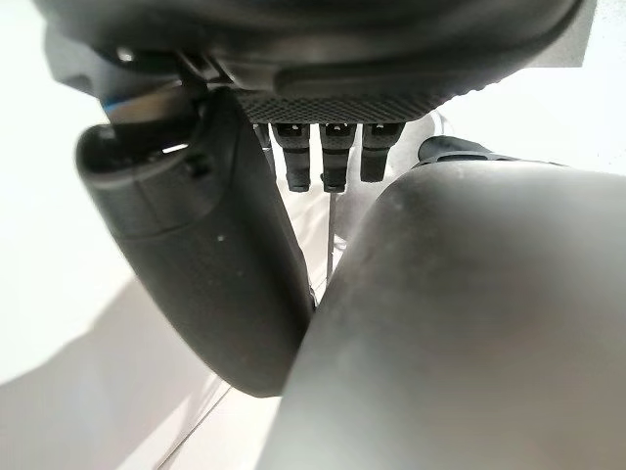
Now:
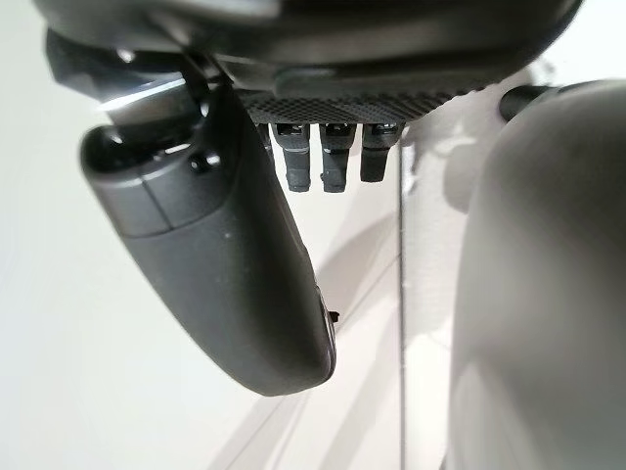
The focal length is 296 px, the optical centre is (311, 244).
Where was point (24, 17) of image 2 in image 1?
out of view
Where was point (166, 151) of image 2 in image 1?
on the gripper
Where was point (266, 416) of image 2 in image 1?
[167, 453]
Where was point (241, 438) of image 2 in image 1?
out of view
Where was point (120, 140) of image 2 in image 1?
on the gripper
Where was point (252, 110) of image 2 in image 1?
on the gripper
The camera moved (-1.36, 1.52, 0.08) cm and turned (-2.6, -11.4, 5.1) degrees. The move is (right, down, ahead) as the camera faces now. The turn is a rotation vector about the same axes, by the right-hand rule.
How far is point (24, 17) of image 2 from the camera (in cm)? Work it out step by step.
Match in image 1: out of view, so can't triangulate
Depth by eye: about 14.8 cm
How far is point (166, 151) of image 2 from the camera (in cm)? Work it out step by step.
Match in image 1: it moves with the camera, so can't triangulate
Depth by eye: about 5.2 cm
